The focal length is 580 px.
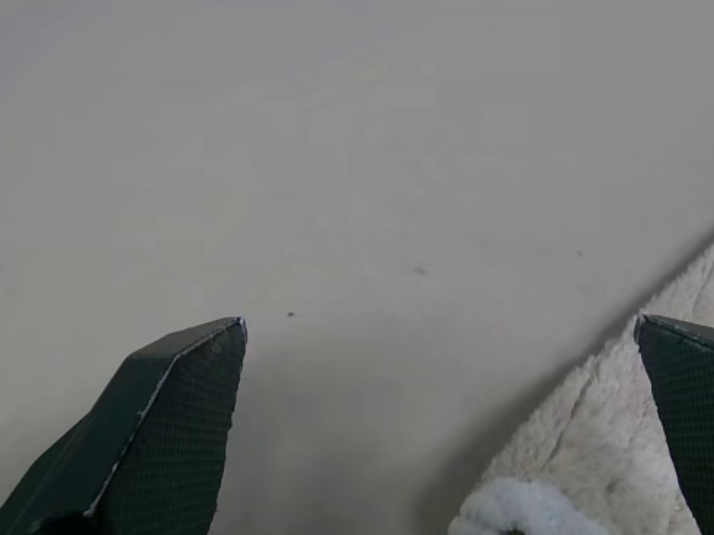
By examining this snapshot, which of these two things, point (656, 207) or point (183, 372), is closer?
point (183, 372)

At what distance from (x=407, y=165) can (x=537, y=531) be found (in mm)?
151

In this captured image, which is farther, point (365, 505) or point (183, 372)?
point (365, 505)

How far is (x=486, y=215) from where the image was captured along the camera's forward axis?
0.20 m

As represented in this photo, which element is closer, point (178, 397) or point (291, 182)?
point (178, 397)

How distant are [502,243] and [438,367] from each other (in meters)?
0.05

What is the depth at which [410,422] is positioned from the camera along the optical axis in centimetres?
14.2

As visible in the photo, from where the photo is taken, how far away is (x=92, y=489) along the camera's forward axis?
5.9cm

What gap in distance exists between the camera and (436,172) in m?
0.22

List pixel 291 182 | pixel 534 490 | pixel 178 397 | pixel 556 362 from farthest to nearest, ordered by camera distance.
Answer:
1. pixel 291 182
2. pixel 556 362
3. pixel 534 490
4. pixel 178 397

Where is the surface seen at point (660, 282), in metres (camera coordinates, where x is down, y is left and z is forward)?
(0.005, -0.091, 0.166)

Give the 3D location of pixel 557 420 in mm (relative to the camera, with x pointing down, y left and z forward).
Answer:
(36, -46, 129)

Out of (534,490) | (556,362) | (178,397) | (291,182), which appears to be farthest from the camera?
(291,182)

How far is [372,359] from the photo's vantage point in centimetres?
15.7

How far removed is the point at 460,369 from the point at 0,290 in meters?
0.15

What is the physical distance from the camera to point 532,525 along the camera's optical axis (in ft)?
0.33

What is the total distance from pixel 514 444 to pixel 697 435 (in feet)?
0.17

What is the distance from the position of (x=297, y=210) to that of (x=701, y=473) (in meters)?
0.15

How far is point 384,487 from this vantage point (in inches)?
5.13

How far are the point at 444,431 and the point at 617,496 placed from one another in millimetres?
43

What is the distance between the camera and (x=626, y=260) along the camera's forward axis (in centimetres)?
17.4

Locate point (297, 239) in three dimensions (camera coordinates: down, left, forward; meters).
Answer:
(-0.010, 0.020, 0.197)

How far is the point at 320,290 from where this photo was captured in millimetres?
178
